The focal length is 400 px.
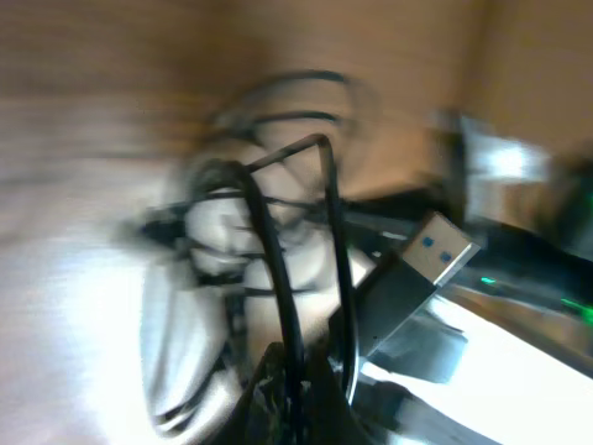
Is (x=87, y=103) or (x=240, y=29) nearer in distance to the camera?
(x=87, y=103)

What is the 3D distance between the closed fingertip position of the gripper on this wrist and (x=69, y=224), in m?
0.16

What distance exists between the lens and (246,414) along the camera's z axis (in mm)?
62

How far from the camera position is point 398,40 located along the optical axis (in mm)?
401

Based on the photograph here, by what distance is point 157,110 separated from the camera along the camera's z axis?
21.5cm

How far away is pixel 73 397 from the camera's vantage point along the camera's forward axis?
0.814ft

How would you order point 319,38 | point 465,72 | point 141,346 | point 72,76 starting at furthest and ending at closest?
point 465,72
point 319,38
point 141,346
point 72,76

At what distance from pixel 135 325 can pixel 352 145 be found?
26.6 centimetres

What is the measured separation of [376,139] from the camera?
1.486ft

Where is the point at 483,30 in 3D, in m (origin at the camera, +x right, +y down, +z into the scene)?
(0.286, -0.294, 0.603)

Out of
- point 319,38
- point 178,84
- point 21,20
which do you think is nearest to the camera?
point 21,20

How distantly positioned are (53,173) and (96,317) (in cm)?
9.5

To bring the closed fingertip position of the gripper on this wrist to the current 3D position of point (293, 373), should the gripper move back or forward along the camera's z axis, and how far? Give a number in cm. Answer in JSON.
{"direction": "back", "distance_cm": 1.9}

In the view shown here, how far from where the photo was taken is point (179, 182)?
24.8 cm

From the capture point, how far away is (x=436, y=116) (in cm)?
59.5

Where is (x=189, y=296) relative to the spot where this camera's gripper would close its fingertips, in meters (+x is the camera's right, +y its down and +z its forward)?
(-0.080, 0.021, 0.205)

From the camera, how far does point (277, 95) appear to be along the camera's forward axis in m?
0.29

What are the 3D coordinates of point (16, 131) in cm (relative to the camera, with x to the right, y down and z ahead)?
(-11.5, -3.7, 16.7)

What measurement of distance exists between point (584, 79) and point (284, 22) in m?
0.66

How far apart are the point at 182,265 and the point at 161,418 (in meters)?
0.15

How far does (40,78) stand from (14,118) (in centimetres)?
1.9

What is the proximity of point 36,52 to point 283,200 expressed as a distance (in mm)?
217

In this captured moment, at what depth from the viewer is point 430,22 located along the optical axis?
0.45 m

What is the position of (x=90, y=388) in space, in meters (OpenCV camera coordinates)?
(-0.132, 0.106, 0.257)

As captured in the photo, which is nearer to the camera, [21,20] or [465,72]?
[21,20]

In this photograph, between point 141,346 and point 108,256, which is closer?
point 108,256

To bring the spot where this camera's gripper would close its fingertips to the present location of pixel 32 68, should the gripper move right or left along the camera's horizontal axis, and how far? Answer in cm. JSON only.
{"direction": "left", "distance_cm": 10.7}
